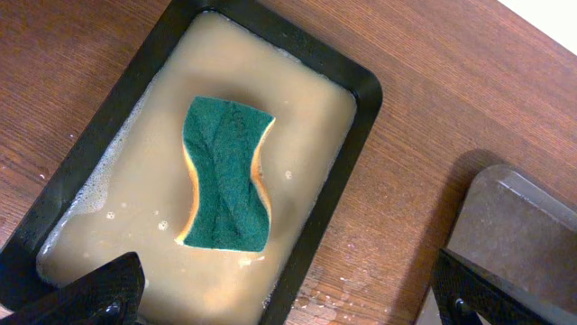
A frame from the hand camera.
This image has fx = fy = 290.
Which image half, right or left, should the arm drop a lid in so it is on the other side from the part of the small tray @ (x=24, y=288)? right
Taking x to grow rightward, would the offset dx = x_centre - x_object for the small tray @ (x=24, y=288) be negative or positive? positive
Scanning the image from right to left, would you reach the green waisted sponge after or before the gripper? after
